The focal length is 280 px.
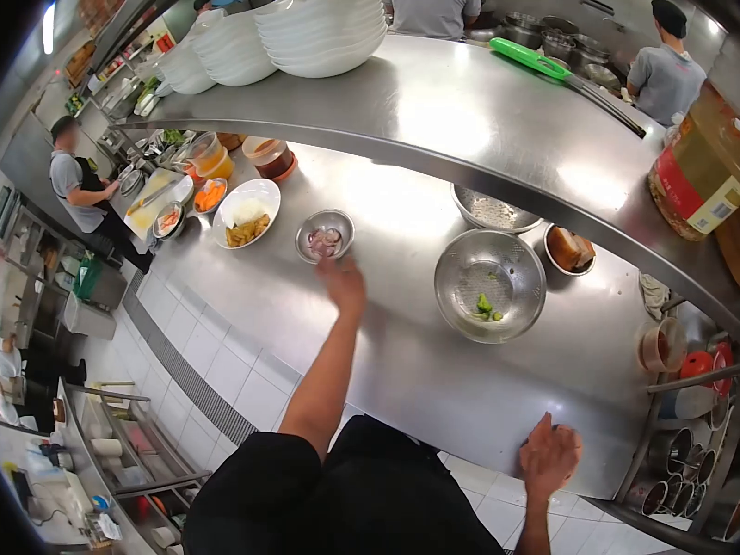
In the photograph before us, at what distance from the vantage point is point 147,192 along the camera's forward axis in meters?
1.045

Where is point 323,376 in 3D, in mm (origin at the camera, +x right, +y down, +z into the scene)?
(-75, 157, 429)

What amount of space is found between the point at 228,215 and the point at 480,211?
0.756m

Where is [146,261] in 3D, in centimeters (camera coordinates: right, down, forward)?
(-209.4, -14.7, 202.6)

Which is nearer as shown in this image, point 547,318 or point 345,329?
point 345,329

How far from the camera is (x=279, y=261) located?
774 millimetres

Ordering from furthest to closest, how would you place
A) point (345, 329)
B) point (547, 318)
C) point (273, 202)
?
point (273, 202) > point (547, 318) > point (345, 329)

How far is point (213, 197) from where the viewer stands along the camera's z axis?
2.885 ft

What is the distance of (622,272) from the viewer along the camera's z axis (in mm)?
593

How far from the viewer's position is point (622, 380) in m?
0.461

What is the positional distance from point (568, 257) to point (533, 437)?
435 millimetres

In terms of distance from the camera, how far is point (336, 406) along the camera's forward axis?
0.420 meters

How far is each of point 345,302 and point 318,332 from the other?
0.683ft

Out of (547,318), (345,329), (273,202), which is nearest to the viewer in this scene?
(345,329)

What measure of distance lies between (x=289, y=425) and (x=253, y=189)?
2.301 feet

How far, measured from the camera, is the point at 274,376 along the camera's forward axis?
4.883 ft

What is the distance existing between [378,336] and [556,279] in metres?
0.483

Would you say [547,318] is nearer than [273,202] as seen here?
Yes

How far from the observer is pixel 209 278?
86.7cm

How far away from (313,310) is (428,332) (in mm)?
285

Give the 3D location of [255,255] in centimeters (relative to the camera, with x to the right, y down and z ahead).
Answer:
(-34.2, -6.5, 79.6)

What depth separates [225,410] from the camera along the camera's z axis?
58.69 inches
